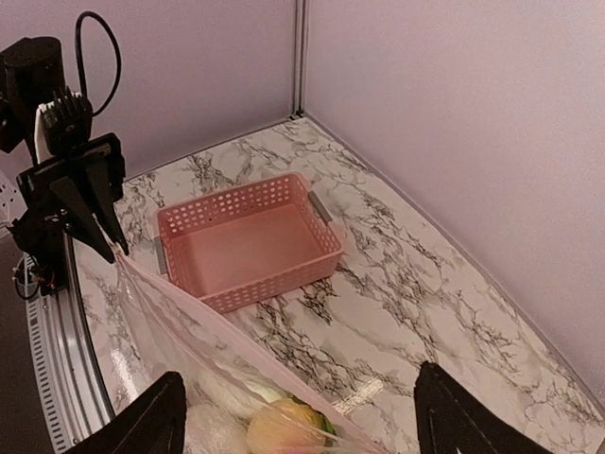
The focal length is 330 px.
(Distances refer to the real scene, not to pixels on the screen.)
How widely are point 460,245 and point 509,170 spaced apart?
215 millimetres

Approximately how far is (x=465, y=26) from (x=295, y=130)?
1.766 ft

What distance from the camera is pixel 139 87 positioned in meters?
0.671

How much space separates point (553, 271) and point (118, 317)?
2.574 ft

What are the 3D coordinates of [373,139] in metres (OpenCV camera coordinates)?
(0.193, -0.208, 0.765)

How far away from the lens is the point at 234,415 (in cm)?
39.2

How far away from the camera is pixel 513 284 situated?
546mm

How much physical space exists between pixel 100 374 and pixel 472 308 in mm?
667

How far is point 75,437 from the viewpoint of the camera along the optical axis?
0.358 metres

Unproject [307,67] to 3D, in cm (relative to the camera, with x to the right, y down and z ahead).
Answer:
(3.7, -45.2, 86.8)

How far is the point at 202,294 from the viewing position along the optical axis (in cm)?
54.4

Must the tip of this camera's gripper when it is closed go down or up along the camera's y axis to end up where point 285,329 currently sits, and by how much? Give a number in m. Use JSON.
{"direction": "down", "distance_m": 0.119}

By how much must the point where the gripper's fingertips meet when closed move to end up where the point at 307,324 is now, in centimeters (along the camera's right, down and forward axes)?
(2.0, 11.3, 42.5)

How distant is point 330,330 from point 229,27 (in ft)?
2.371

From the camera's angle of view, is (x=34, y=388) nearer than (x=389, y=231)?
Yes

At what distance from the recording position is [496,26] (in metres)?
0.382

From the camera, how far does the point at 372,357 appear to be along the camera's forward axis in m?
0.483

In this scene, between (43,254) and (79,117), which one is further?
(43,254)

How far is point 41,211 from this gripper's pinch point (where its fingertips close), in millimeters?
269

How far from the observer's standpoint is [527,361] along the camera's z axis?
458 mm

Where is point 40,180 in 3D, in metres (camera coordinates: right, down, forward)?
(-0.204, -0.035, 0.205)

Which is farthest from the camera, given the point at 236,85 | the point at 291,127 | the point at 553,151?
the point at 291,127

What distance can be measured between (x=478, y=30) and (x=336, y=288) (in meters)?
0.513

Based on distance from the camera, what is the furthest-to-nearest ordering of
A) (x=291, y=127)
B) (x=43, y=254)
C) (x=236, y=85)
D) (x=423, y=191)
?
(x=291, y=127)
(x=236, y=85)
(x=423, y=191)
(x=43, y=254)

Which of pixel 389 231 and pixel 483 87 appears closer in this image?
pixel 483 87

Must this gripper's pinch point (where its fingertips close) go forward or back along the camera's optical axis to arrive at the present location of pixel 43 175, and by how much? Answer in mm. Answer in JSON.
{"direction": "forward", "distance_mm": 114}

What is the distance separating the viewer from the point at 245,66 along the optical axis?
0.803m
